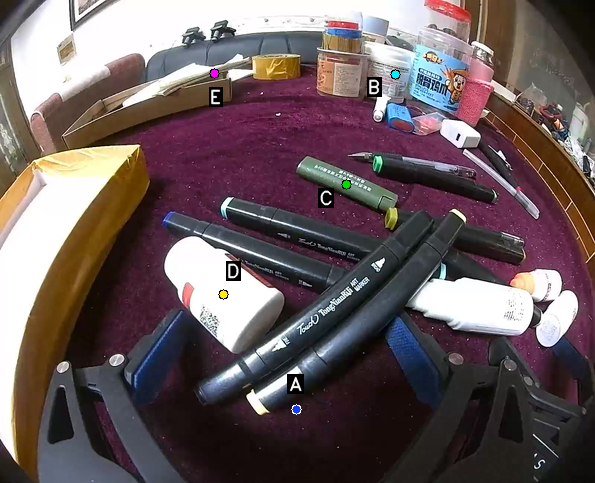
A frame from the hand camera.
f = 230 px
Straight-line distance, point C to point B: 28.1cm.
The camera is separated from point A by 8.4cm.
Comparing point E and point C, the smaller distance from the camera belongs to point C.
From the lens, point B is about 26.0cm away.
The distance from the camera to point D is 8.4cm.
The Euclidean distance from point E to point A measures 40.3cm.
